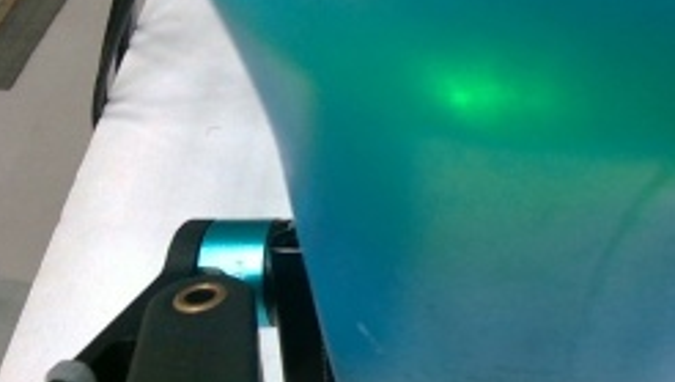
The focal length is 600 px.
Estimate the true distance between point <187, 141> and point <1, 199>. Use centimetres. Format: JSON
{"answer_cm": 102.4}
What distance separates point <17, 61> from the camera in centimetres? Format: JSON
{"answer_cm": 142.4}
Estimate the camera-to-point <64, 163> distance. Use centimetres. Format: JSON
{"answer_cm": 123.2}
